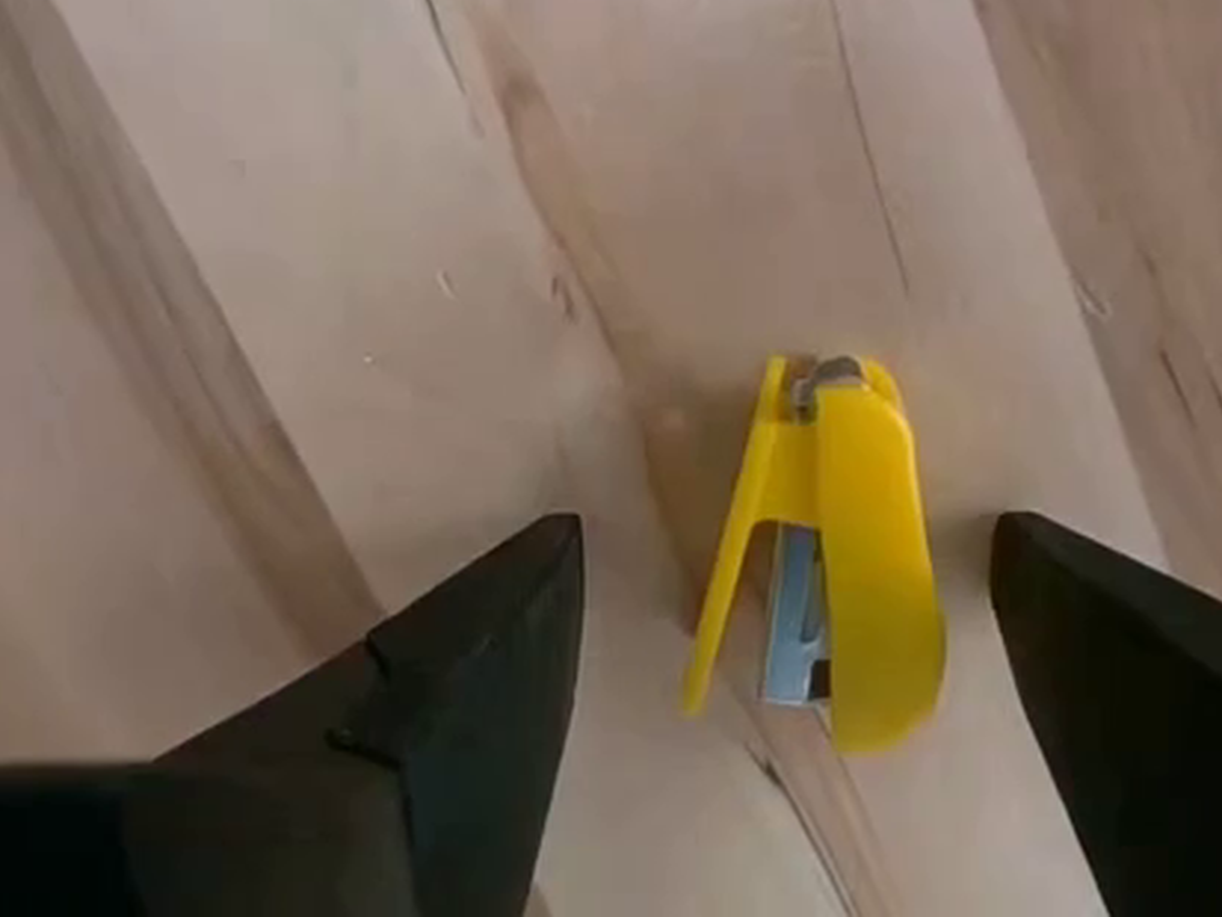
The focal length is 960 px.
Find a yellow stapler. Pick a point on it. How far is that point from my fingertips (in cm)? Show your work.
Where the fingertips would meet: at (802, 548), depth ≈ 10.9 cm
Yellow stapler: at (829, 563), depth ≈ 9.6 cm
Ahead = object depth - fingertip depth = 9.6 - 10.9 = -1.3 cm
Right of the fingertips ≈ 0.2 cm
Down from the fingertips ≈ -0.1 cm
Total distance = sqrt(ahead^2 + right^2 + down^2) = sqrt((-1.3)^2 + 0.2^2 + (-0.1)^2) = 1.3 cm
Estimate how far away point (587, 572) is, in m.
0.114
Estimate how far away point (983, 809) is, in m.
0.117
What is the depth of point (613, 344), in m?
0.108
